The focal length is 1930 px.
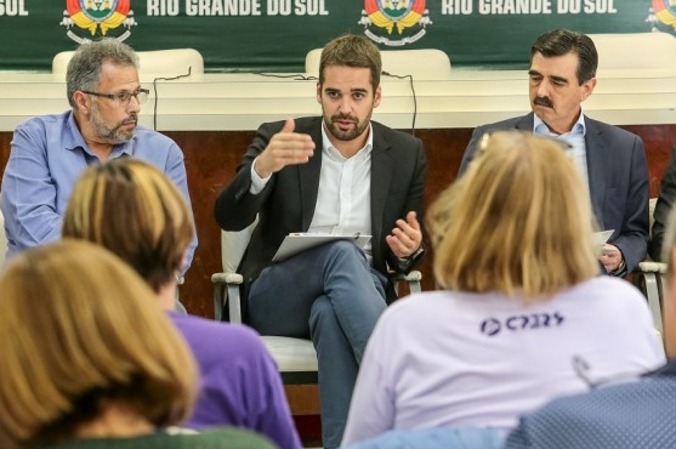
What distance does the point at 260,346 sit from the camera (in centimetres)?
319

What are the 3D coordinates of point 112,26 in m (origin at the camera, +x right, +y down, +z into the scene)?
(-1.15, -1.01, 9.79)

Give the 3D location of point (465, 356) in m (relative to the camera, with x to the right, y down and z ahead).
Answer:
(0.21, 0.22, 3.18)

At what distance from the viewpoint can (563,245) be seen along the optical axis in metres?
3.29

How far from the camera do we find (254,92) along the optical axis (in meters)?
7.29

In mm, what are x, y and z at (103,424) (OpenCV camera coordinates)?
(-267, 227, 2192)

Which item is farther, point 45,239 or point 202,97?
point 202,97

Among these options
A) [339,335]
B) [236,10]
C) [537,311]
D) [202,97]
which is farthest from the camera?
[236,10]

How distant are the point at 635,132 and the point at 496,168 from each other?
165 inches

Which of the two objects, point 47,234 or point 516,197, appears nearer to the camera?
point 516,197

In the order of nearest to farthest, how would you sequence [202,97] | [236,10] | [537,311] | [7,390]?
[7,390]
[537,311]
[202,97]
[236,10]

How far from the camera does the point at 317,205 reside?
656cm

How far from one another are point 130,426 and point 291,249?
12.6 feet

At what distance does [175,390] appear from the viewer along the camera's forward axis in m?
2.16

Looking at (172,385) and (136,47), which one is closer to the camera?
(172,385)

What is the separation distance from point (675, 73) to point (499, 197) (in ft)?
16.0

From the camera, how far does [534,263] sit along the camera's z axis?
3.24 meters

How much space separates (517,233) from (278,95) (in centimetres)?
414

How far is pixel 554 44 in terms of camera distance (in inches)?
274

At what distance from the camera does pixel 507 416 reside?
316cm

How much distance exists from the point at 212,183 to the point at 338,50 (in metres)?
0.84

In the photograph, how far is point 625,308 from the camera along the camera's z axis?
3.36 m

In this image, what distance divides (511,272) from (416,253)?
296 centimetres
